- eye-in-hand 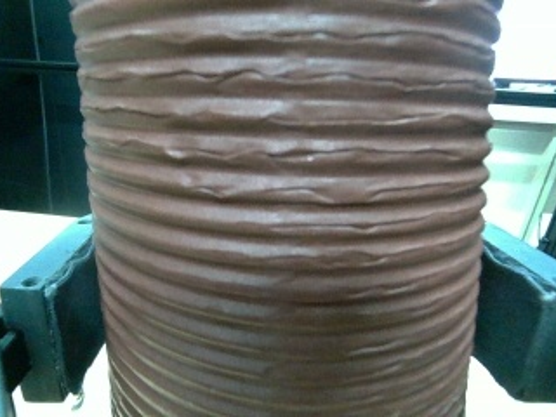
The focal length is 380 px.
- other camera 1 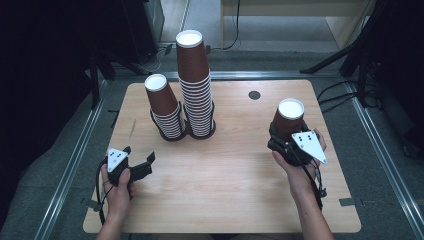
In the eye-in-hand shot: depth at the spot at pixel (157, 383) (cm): 6.0
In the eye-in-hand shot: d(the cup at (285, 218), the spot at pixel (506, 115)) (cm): 169.1
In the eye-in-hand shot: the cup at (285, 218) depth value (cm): 5.0
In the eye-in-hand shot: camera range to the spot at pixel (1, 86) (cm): 126.4
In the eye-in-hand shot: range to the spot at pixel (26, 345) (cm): 6.2
